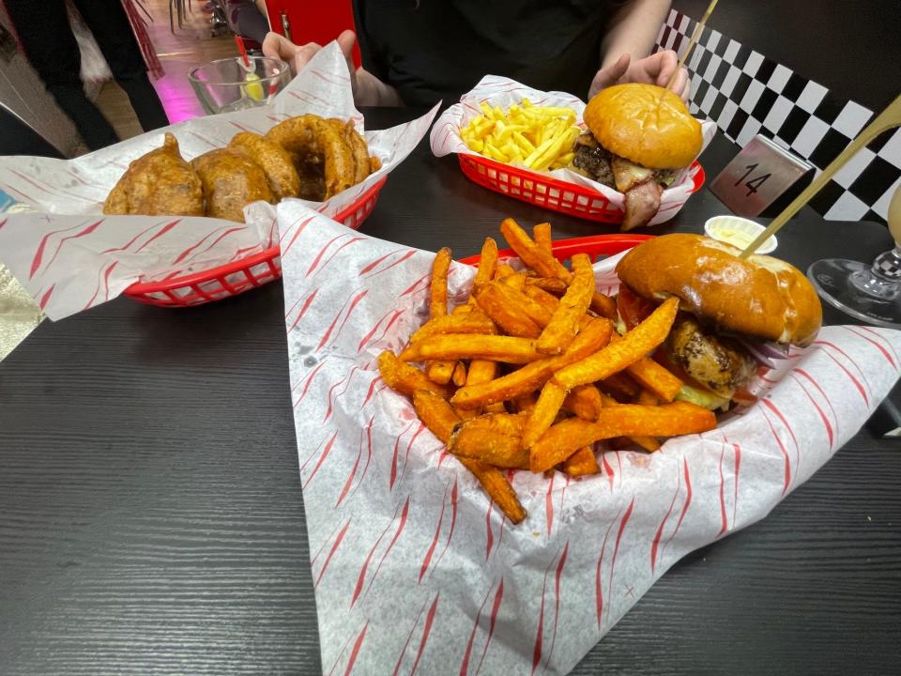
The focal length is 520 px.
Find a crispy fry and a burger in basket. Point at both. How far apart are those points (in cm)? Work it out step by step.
Crispy fry: pixel (618, 426), depth: about 23.4 cm
Burger in basket: pixel (716, 309), depth: about 24.6 cm
Gap across the image: about 7.3 cm
Depth gap = 24.6 - 23.4 = 1.2 cm
Distance = sqrt(gap across the image^2 + depth gap^2) = sqrt(7.3^2 + 1.2^2) = 7.4 cm
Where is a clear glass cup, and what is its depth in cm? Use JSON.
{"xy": [237, 83], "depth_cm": 49.9}
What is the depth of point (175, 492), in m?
0.260
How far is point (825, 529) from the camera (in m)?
0.251
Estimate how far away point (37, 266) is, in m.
0.275
